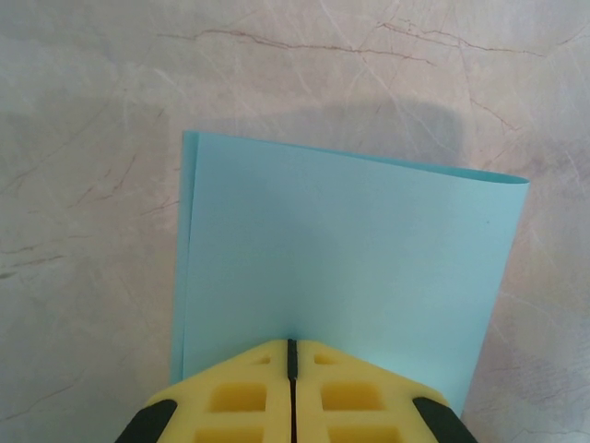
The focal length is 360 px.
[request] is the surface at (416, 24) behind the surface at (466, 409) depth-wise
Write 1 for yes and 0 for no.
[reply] 0
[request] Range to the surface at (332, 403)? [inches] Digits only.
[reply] 3
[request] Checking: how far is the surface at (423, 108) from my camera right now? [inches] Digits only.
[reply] 4
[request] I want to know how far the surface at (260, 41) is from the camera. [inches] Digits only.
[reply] 3
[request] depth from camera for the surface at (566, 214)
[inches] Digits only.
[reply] 6
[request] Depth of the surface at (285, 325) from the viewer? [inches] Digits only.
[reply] 4
